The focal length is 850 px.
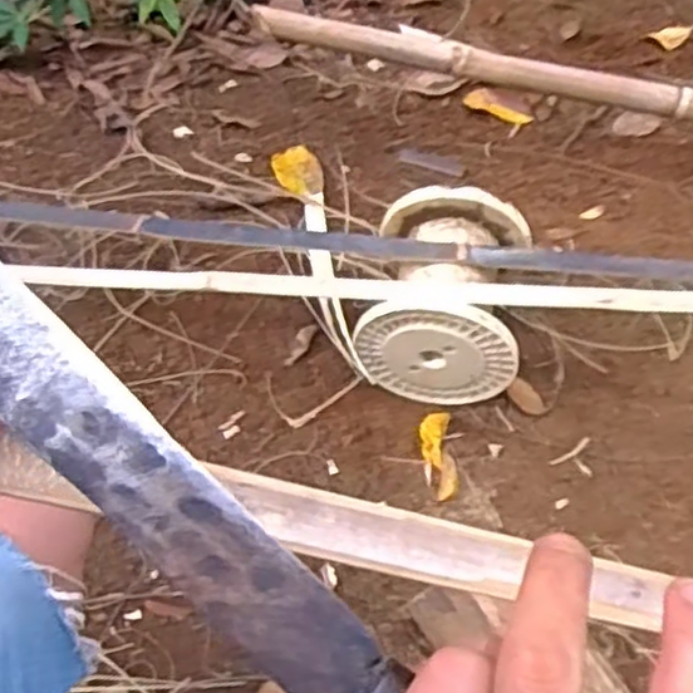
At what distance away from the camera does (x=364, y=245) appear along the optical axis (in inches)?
41.42

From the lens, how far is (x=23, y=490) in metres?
0.373

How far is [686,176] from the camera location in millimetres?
1408

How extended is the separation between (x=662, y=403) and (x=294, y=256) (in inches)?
20.74

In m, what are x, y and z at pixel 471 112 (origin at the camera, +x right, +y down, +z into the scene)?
(0.212, -0.407, 1.500)

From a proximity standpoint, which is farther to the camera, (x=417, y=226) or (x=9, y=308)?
(x=417, y=226)

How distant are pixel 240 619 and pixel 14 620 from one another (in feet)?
1.548

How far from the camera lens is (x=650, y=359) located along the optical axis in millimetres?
1185

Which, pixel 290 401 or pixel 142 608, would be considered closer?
pixel 142 608

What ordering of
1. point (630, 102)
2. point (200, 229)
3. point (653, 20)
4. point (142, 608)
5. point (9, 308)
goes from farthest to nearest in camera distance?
point (653, 20), point (630, 102), point (200, 229), point (142, 608), point (9, 308)

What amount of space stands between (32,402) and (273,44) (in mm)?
1455

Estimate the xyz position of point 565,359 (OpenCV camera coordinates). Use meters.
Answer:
(0.288, 0.017, 1.163)

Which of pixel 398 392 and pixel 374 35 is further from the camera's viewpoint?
pixel 374 35

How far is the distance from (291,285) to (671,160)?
2.486 feet

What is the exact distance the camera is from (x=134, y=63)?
59.24 inches

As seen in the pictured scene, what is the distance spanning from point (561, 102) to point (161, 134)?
70.1 cm

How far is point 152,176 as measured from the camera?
1.277 metres

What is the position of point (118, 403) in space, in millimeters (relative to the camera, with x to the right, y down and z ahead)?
(-69, 17, 249)

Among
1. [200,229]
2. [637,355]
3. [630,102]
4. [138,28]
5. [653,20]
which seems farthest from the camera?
[653,20]

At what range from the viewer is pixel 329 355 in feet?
3.705

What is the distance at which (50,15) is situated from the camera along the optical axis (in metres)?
1.502

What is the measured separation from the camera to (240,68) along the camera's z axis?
1.557 metres

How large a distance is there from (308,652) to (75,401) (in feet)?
0.327
